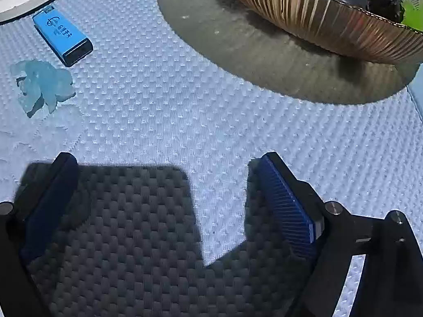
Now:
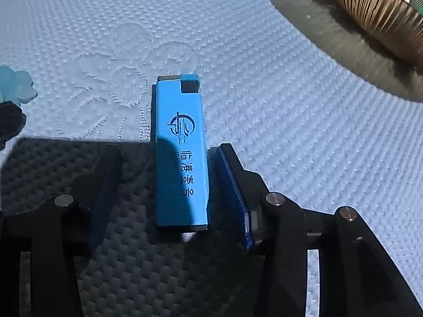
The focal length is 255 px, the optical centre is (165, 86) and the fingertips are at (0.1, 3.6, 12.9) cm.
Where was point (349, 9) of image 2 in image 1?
[261, 13]
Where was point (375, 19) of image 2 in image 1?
[289, 21]
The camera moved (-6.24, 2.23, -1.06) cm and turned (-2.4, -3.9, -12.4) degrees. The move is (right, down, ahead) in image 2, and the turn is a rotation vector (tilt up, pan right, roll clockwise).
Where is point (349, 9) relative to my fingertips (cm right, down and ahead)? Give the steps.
Same point in image 1: (261, 13)
Lens distortion: too large to triangulate
Estimated depth ≈ 15.3 cm
Right of the camera ≈ 14.3 cm
Down from the camera ≈ -6.0 cm
From the fingertips = (right, down, depth) − fingertips = (14.3, -6.0, 15.3) − (0.1, 3.6, 12.9) = (14.2, -9.6, 2.4) cm
If I closed now, would that point be between the fingertips? no
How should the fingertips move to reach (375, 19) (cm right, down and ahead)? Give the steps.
Same point in image 1: (289, 21)
Lens distortion: too large to triangulate
Estimated depth ≈ 12.7 cm
Right of the camera ≈ 14.6 cm
Down from the camera ≈ -4.6 cm
From the fingertips = (right, down, depth) − fingertips = (14.6, -4.6, 12.7) − (0.1, 3.6, 12.9) = (14.5, -8.2, -0.2) cm
If I closed now, would that point be between the fingertips? no
